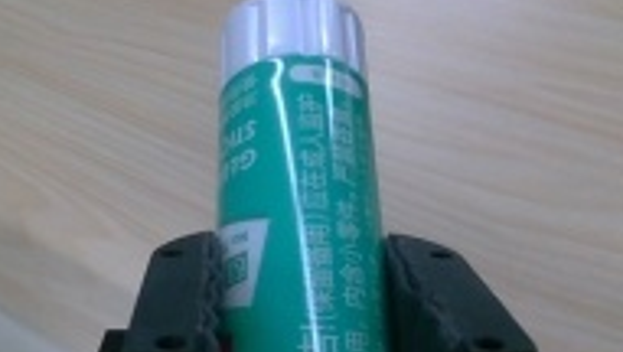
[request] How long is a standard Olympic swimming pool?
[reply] An Olympic swimming pool is 50 metres long.
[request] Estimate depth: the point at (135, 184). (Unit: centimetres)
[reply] about 31 centimetres
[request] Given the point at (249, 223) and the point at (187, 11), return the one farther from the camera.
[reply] the point at (187, 11)
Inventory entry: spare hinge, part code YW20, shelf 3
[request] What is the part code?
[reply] YW20
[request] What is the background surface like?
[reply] It is a light surface with a wood-grain look.
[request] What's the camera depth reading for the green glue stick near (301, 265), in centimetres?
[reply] about 9 centimetres
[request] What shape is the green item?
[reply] It is a cylinder.
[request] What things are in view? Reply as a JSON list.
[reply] ["glue stick", "two black gripper fingers", "wood-grain surface"]
